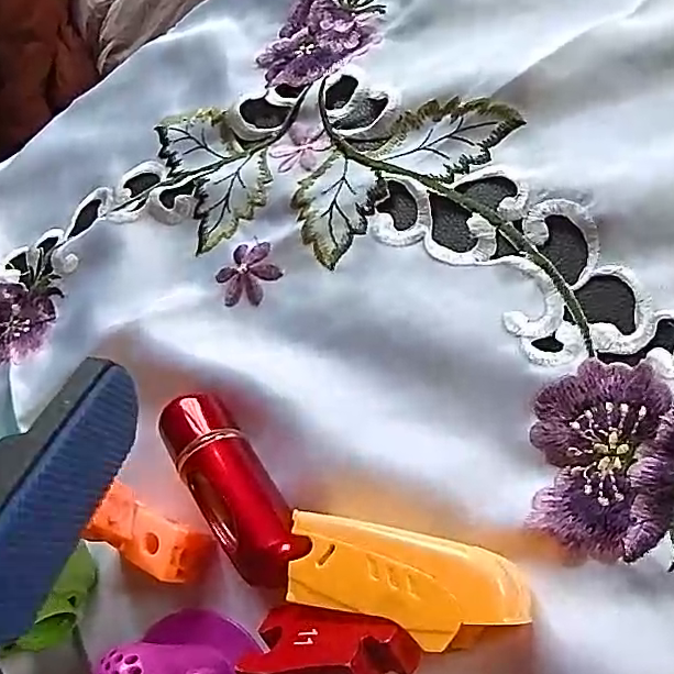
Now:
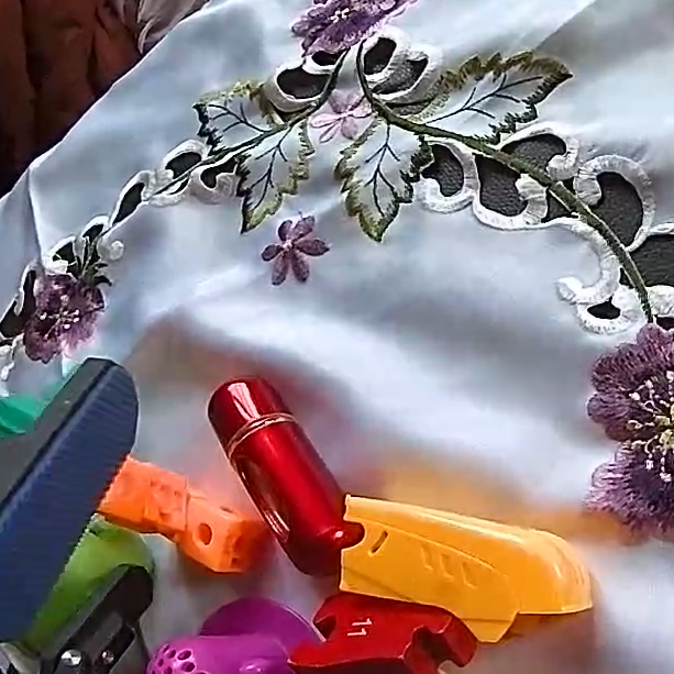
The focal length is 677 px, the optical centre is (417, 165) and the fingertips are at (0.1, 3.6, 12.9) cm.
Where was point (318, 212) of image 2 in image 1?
[273, 239]
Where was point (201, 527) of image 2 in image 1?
[148, 536]
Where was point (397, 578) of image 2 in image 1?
[343, 590]
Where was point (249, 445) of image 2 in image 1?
[198, 459]
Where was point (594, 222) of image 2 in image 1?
[540, 261]
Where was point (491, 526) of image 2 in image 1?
[436, 541]
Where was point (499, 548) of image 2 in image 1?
[445, 562]
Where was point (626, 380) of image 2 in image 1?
[566, 410]
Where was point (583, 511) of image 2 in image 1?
[523, 532]
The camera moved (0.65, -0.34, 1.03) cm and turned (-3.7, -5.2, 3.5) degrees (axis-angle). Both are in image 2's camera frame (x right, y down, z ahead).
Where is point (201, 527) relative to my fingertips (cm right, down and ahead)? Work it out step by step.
In image 1: (148, 536)
Lens distortion: too large to triangulate
Depth ≈ 18.9 cm
Right of the camera ≈ -7.0 cm
Down from the camera ≈ 11.8 cm
From the fingertips = (right, down, depth) - fingertips = (-7.0, 11.8, 18.9) - (0.1, 3.6, 12.9) = (-7.1, 8.2, 6.0) cm
Would the fingertips close on that exact spot? no
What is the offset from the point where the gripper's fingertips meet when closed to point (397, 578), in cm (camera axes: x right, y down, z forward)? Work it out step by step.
In image 1: (343, 590)
Lens distortion: too large to triangulate
Depth ≈ 15.1 cm
Right of the camera ≈ -0.5 cm
Down from the camera ≈ 10.7 cm
From the fingertips = (right, down, depth) - fingertips = (-0.5, 10.7, 15.1) - (0.1, 3.6, 12.9) = (-0.6, 7.1, 2.2) cm
Would the fingertips close on that exact spot? no
